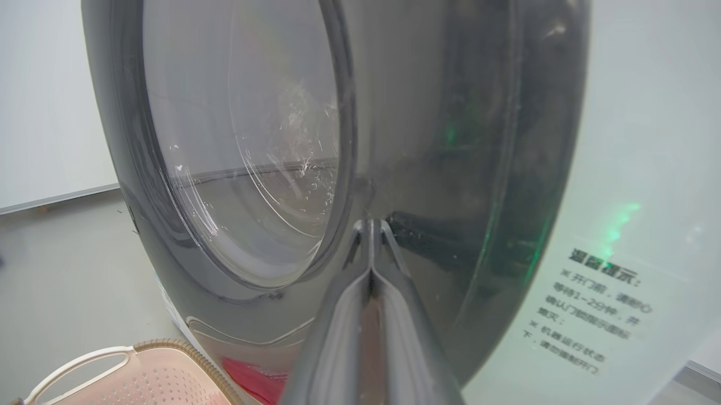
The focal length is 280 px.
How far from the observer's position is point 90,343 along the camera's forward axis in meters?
0.515

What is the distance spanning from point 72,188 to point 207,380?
79.6cm

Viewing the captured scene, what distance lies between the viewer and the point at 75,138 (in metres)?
0.739

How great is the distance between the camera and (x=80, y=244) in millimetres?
779

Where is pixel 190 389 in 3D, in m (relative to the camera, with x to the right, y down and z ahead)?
(-0.235, 0.232, 0.379)

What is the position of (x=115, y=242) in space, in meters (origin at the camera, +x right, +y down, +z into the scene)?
(-0.724, 0.054, 0.807)

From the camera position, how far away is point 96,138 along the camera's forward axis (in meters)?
0.781

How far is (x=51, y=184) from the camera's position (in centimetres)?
72.0

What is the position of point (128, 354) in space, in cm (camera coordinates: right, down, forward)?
(-30.4, 17.3, 35.4)

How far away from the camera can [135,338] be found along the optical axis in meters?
0.541

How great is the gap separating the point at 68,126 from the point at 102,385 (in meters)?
0.770

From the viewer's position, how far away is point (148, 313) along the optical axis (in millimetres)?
603

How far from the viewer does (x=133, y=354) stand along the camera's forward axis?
359 millimetres

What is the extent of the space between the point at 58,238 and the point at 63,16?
1.997 feet

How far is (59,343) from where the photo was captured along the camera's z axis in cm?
50.2

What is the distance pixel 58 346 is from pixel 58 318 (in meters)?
0.089

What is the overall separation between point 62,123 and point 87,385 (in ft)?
2.535
